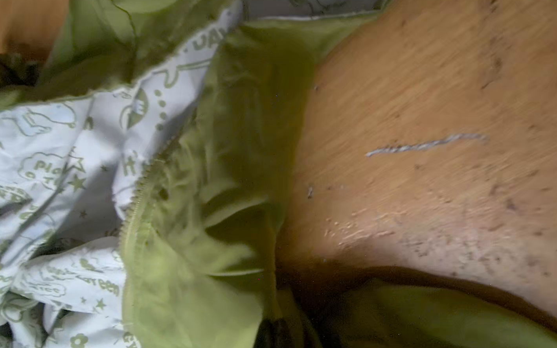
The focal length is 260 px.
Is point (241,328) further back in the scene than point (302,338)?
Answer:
Nope
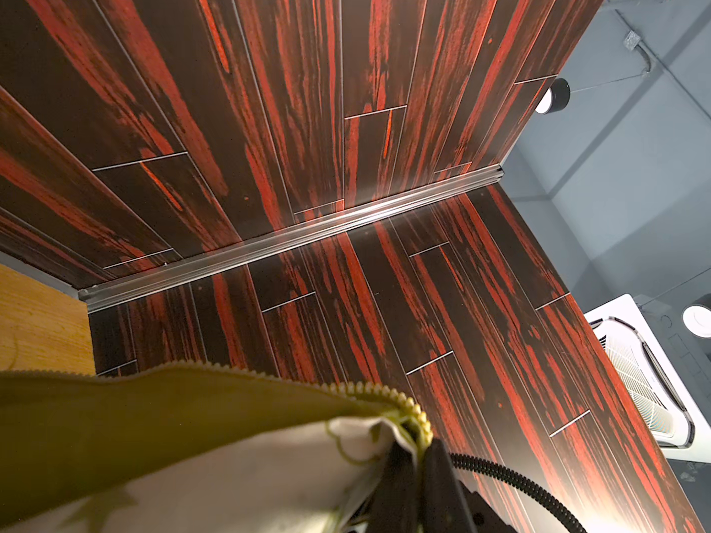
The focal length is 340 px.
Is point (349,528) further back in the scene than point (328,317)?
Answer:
Nope
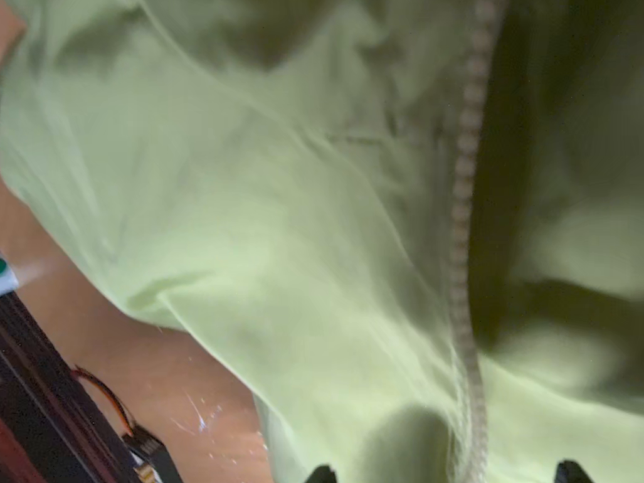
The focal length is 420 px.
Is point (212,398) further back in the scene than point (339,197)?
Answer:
Yep
